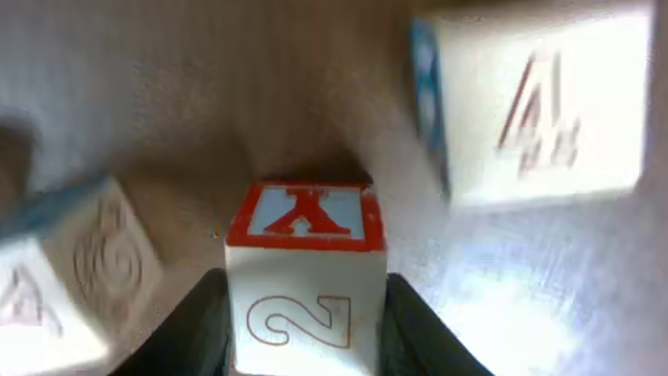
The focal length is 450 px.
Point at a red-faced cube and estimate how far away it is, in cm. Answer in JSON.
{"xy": [305, 257], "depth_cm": 7.9}
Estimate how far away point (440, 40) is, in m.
0.069
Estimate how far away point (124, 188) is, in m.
0.116
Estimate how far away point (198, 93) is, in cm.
10.6
